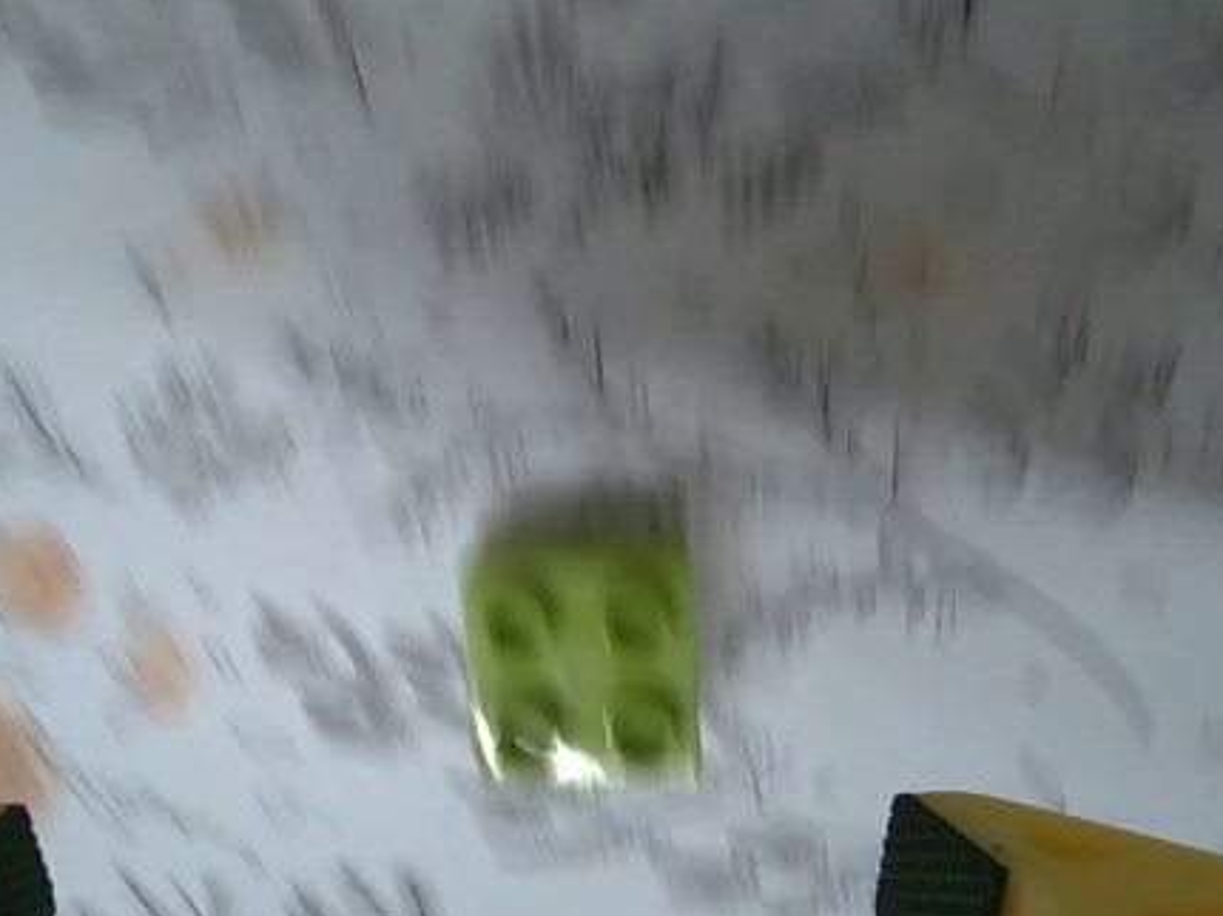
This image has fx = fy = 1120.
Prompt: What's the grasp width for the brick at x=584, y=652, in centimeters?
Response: Approximately 3.1 centimeters.

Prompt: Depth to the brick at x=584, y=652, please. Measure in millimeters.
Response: Approximately 152 millimeters.

